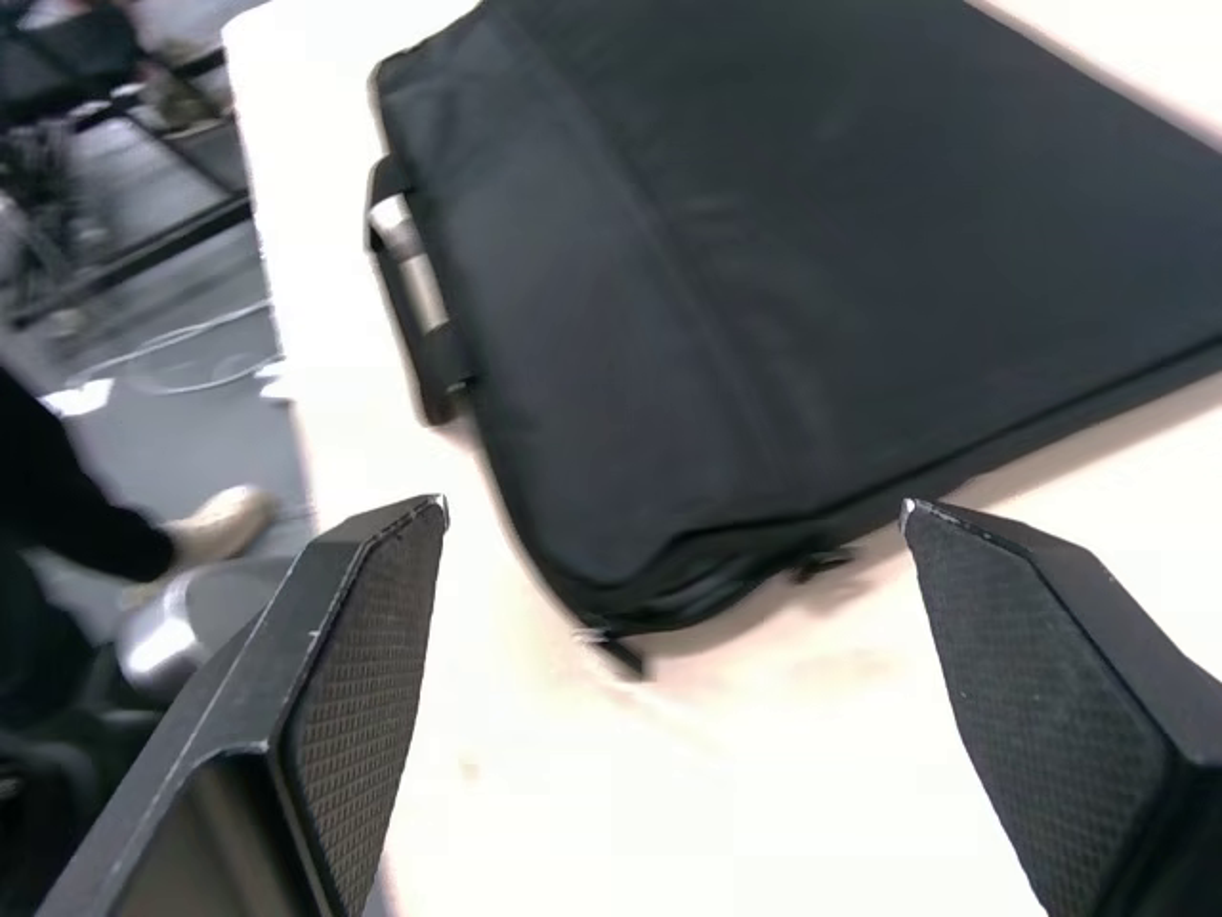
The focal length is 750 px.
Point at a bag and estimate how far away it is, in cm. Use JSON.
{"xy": [634, 170], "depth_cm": 29.2}
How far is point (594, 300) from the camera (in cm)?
25.8
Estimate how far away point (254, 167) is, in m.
0.45
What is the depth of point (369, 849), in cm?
7.1
